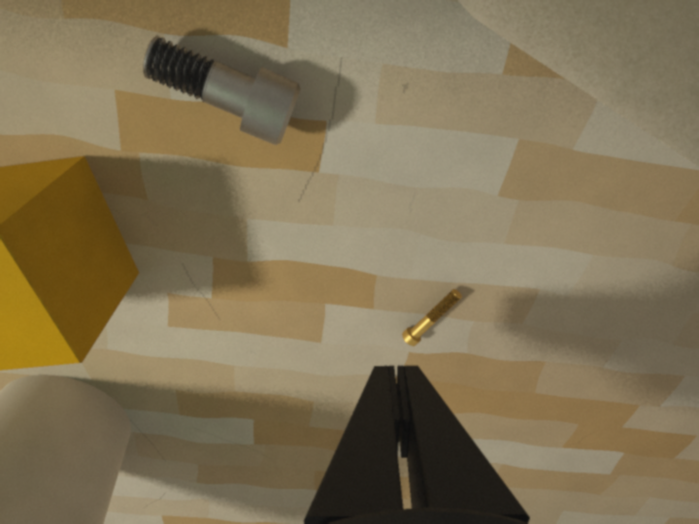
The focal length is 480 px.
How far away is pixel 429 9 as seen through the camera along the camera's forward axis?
0.108 m

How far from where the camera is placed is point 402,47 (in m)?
0.113

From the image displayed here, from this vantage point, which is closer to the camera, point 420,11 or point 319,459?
point 420,11

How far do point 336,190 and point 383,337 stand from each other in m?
0.058

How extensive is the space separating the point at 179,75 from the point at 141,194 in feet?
0.140

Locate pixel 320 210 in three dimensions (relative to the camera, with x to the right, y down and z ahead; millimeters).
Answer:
(-8, -15, 137)

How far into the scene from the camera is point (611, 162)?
0.422 ft

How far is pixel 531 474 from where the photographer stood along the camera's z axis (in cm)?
21.2

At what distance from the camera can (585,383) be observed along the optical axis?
17.8 centimetres

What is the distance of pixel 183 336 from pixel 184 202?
0.174 ft

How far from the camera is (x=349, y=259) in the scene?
0.147 metres

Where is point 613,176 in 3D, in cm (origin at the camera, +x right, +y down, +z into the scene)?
(7.3, -2.4, 13.1)

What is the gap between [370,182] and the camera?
0.132 metres

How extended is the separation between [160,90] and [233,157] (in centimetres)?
2.4

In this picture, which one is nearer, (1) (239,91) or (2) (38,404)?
(1) (239,91)

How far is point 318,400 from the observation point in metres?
0.184

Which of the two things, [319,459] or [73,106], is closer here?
[73,106]

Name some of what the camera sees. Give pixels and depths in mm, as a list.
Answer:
- bolt (430, 318): 154 mm
- cube (56, 263): 113 mm
